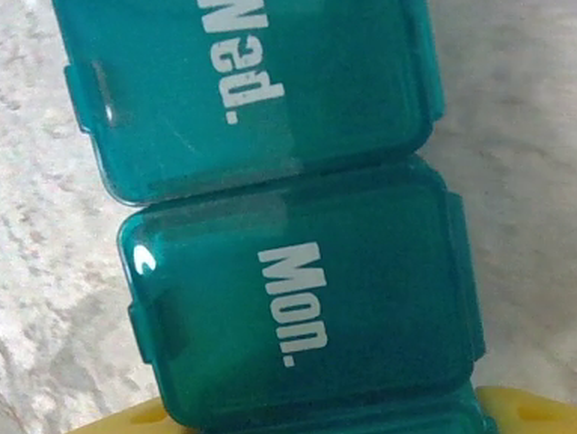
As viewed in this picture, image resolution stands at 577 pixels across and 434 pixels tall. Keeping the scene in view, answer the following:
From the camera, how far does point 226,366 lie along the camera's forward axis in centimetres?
7.2

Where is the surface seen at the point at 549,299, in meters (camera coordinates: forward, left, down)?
(0.092, -0.042, 0.013)

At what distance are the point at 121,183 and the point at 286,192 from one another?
0.063ft

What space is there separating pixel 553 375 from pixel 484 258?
0.023 metres

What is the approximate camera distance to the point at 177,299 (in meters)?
0.071

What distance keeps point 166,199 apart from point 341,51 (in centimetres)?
2.6

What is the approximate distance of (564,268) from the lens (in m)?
0.090

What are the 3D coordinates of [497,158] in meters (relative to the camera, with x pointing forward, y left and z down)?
(0.089, -0.032, -0.009)

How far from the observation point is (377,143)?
63mm

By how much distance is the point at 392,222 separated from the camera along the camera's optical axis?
0.064 metres

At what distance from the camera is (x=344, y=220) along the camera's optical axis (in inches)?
2.56

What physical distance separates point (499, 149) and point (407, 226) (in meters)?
0.033

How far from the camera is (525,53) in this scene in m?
0.084

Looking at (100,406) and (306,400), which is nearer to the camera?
(306,400)

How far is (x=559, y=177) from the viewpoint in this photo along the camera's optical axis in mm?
87

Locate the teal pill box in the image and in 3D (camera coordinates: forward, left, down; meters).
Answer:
[300,302], at (0.068, -0.001, 0.010)

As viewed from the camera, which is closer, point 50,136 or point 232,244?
point 232,244

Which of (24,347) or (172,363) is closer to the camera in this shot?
(172,363)
